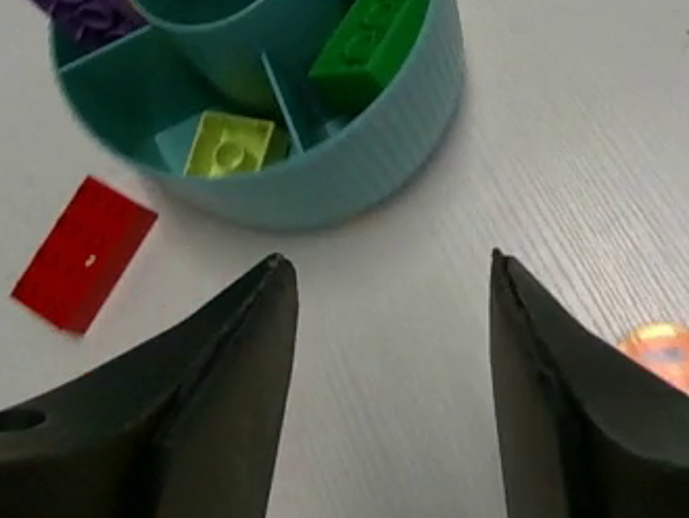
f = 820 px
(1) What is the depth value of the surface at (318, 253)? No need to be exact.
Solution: 36cm.
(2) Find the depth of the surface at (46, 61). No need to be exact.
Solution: 43cm.
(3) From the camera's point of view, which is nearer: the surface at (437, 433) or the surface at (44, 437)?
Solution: The surface at (44, 437).
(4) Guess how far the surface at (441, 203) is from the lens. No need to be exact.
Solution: 35cm.
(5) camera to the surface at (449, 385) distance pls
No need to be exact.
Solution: 33cm.
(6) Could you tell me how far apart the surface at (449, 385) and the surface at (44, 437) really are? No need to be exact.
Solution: 27cm.
